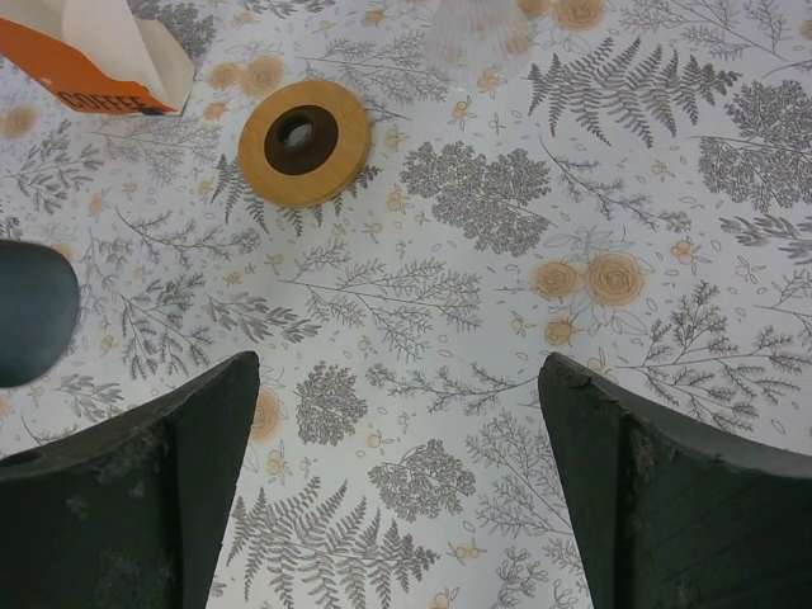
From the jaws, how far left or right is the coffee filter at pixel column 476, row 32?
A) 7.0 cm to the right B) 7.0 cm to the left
A
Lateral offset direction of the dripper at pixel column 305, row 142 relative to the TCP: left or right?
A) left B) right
A
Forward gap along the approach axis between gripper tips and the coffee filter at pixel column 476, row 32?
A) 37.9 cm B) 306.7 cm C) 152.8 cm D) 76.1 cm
A
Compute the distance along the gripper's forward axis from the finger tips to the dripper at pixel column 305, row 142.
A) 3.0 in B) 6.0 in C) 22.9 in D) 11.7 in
D
